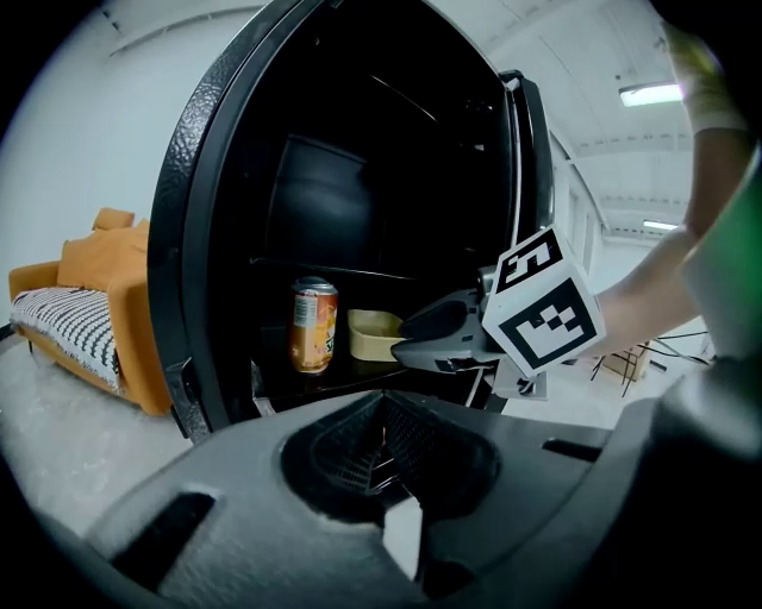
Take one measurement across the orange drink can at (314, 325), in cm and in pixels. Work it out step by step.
True span ~ 5.3 cm
Edge pixels: (292, 324), (335, 326)
Span in pixels = sqrt((335 - 292)**2 + (326 - 324)**2) = 43 px
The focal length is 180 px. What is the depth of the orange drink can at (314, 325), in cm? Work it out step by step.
Depth = focal length * true span / span in pixels = 180 * 5.3 / 43 = 22.2 cm
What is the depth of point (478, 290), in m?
0.17
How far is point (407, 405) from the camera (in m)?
0.09
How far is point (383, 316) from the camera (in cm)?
41.0
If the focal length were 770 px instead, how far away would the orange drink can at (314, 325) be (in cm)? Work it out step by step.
Depth = focal length * true span / span in pixels = 770 * 5.3 / 43 = 94.9 cm
